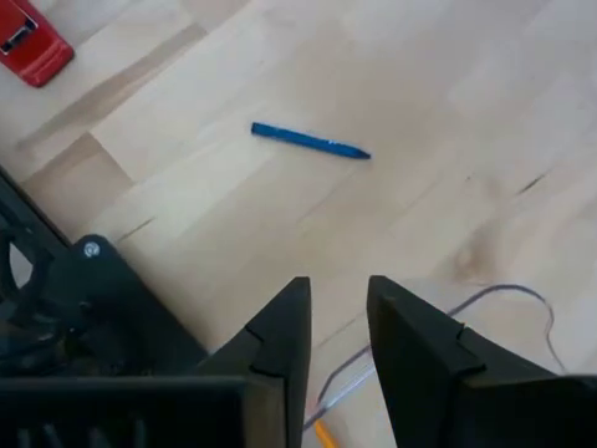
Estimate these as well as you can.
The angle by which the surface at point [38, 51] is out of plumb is 64 degrees.
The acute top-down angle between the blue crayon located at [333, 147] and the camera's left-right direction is 13 degrees.
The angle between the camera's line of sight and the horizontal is 84 degrees.
